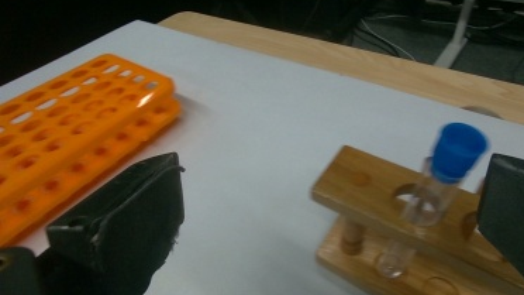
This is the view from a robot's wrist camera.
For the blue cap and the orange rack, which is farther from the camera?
orange rack
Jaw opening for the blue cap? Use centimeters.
1.4
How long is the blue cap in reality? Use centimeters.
2.2
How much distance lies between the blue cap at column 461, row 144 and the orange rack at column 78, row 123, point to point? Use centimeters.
29.0
